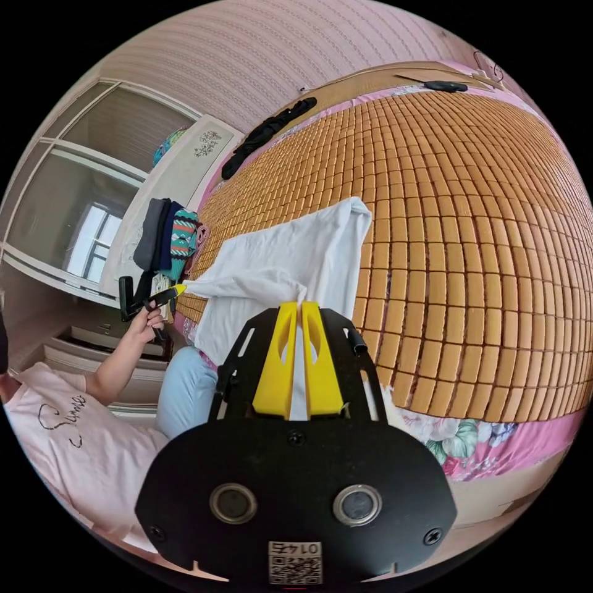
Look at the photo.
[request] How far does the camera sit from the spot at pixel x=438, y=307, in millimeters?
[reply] 145 millimeters
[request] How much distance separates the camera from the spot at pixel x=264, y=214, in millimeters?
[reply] 423 millimeters
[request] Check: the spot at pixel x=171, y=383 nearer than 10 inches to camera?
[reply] no
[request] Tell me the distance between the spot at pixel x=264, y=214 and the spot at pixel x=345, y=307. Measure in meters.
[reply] 0.352 meters
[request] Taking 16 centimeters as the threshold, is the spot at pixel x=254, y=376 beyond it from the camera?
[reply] no
